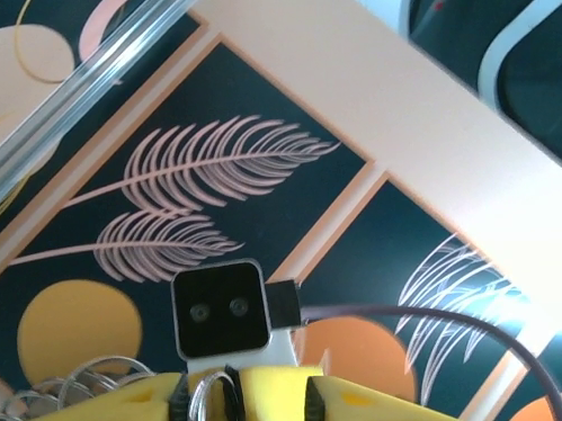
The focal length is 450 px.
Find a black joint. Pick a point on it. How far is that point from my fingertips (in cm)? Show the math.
Where the fingertips would meet: pixel (246, 396), depth ≈ 9.4 cm
Black joint: pixel (283, 298), depth ≈ 21.0 cm
Forward = object depth - fingertip depth = 21.0 - 9.4 = 11.6 cm
Right of the fingertips ≈ 1.9 cm
Down from the fingertips ≈ -0.4 cm
Total distance = sqrt(forward^2 + right^2 + down^2) = sqrt(11.6^2 + 1.9^2 + (-0.4)^2) = 11.8 cm
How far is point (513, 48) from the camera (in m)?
2.135
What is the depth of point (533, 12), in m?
1.972
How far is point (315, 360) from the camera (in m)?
0.664
